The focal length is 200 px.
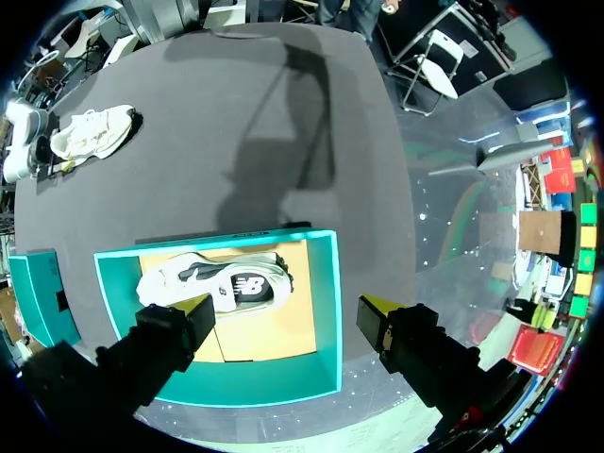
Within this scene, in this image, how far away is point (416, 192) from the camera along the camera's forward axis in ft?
4.417

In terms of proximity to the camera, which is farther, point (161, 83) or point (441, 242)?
point (441, 242)

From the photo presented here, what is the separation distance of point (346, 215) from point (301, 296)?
0.191 metres

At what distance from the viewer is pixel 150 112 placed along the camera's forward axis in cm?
32.0

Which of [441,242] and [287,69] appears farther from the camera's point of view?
[441,242]

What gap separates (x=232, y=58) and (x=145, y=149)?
302 millimetres

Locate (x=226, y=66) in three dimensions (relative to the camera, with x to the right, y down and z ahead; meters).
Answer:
(-0.167, -0.385, 0.348)

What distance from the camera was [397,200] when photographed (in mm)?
431

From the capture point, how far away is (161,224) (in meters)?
0.337

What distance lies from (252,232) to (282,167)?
0.139m

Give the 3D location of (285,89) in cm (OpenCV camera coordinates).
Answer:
(-2.2, -30.9, 37.7)

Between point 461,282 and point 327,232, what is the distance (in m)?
2.248

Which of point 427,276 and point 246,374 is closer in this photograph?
point 246,374

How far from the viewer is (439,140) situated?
4.599ft

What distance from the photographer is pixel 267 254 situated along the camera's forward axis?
36.1 centimetres

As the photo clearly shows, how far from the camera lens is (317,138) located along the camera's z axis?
0.392 metres

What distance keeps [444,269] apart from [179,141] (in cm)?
206.3

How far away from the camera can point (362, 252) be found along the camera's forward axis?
41.5 cm

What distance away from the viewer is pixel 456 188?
4.782 ft

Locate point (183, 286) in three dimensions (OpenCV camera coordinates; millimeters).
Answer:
(-173, 94, 266)

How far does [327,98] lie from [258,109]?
0.165 metres
